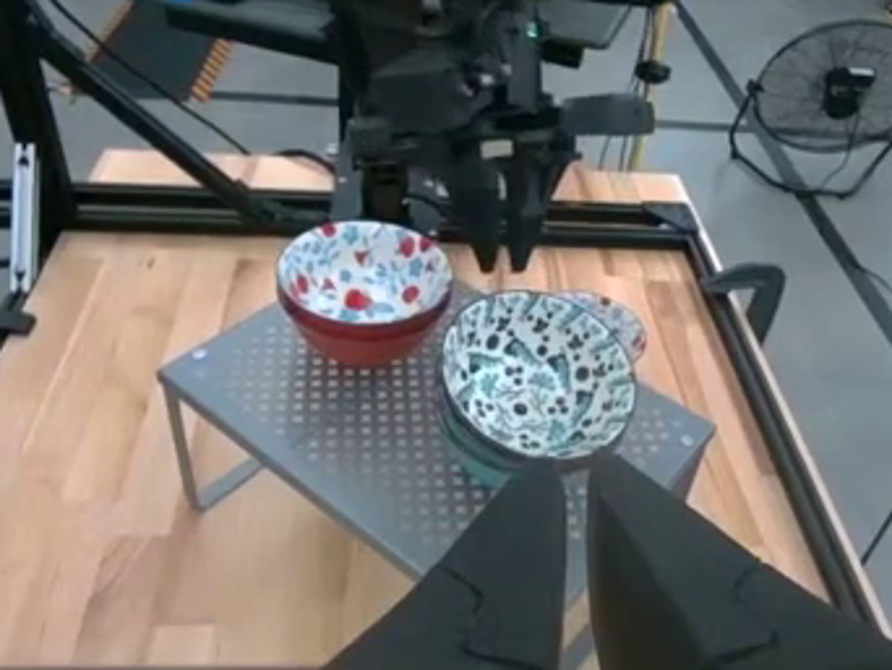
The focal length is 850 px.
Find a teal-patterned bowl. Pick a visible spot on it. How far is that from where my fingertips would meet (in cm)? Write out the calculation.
Where the fingertips would meet: at (581, 490), depth: about 10.9 cm
Teal-patterned bowl: at (538, 366), depth: about 50.8 cm
Ahead = object depth - fingertip depth = 50.8 - 10.9 = 39.9 cm
Right of the fingertips: about 1.3 cm
Down from the fingertips: about -0.7 cm
Total distance = sqrt(ahead^2 + right^2 + down^2) = sqrt(39.9^2 + 1.3^2 + (-0.7)^2) = 39.9 cm
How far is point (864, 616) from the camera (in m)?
0.656
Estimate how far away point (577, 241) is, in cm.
100.4
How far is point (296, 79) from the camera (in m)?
3.023
